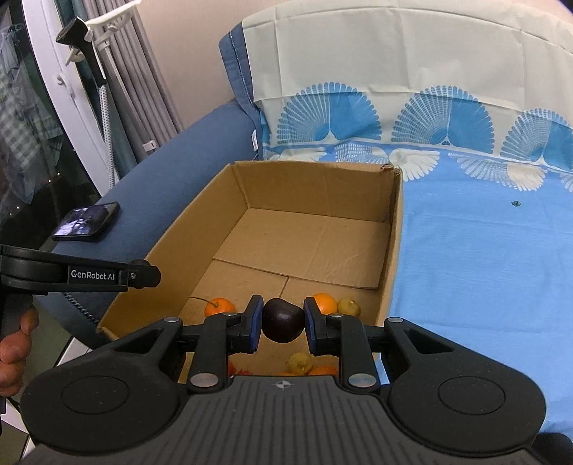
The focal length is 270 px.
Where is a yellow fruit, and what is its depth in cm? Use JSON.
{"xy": [299, 363], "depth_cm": 25.6}
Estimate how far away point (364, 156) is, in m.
0.603
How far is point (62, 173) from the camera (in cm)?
120.6
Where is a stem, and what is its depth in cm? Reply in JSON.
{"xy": [214, 304], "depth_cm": 32.2}
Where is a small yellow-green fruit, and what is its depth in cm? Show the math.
Position in the image: (349, 307)
Edges: (337, 304), (360, 308)
Size in the image = √((360 − 337)² + (308 − 304)²) = 23 px
True size ≈ 2.7 cm
Depth = focal length × true size ÷ size in the image = 270 × 2.7 ÷ 23 = 31.7 cm
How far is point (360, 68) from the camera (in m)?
0.512
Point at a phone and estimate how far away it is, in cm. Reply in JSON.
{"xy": [86, 222], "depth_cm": 34.3}
